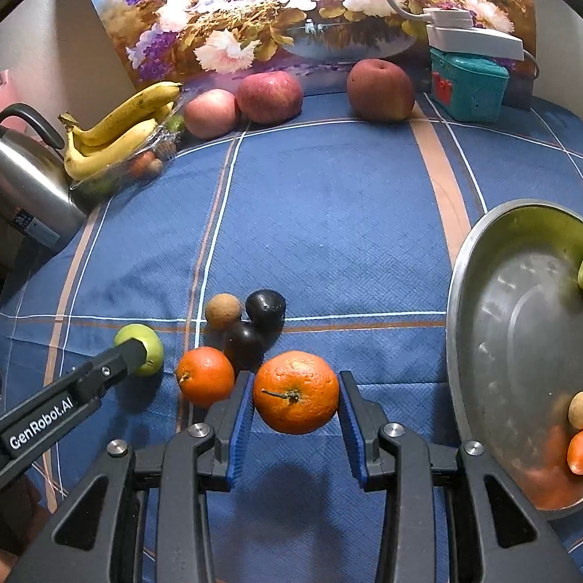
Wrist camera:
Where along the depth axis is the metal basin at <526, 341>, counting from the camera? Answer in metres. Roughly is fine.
Roughly 0.14 metres from the viewpoint.

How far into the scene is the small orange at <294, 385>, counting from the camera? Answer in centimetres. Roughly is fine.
10 centimetres or so.

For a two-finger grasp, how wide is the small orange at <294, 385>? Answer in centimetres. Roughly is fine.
The small orange at <294, 385>: about 3 centimetres.

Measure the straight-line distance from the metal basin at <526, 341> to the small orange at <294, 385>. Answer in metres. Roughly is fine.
Around 0.17 metres, point to point.

